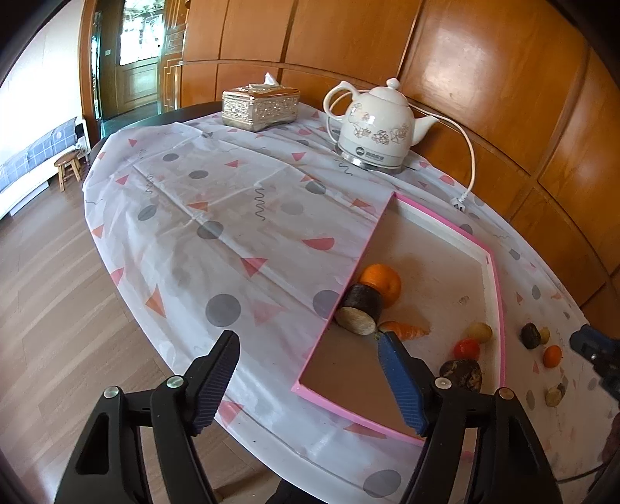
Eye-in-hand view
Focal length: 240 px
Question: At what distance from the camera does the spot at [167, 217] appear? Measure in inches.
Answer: approx. 9.7 inches

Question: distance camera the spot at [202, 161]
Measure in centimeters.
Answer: approx. 35.1 centimeters

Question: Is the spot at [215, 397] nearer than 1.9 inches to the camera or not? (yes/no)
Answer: no

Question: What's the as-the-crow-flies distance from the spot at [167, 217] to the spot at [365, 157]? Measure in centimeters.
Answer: approx. 36.2 centimeters

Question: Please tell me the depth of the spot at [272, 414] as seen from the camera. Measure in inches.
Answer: approx. 6.1 inches

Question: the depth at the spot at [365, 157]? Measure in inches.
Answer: approx. 16.4 inches

